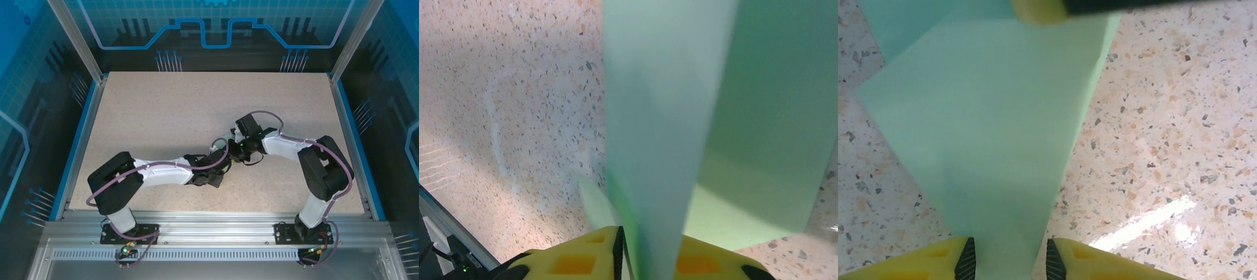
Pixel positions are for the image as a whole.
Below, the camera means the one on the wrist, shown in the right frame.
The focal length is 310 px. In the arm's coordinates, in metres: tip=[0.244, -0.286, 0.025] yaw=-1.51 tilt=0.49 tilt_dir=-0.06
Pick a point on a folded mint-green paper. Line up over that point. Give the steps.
Folded mint-green paper: at (992, 132)
Where the gripper would land: (1008, 236)
Error right in the image ≈ -0.006 m
Error up in the image ≈ 0.036 m
Image right, in the arm's axes = (cos(yaw), sin(yaw)) = (cos(-1.51), sin(-1.51)) = (0.061, -0.998)
Image up, in the arm's axes = (-sin(yaw), cos(yaw)) = (0.998, 0.061)
Move = error right × image right + error up × image up = -0.006 × (0.061, -0.998) + 0.036 × (0.998, 0.061) = (0.036, 0.008) m
New position = tip + move = (0.244, -0.286) + (0.036, 0.008) = (0.280, -0.278) m
Distance to move = √(0.036² + 0.008²) = 0.037 m
Lined up before the move (within 0.02 m)? 0.037 ≥ 0.02, so no
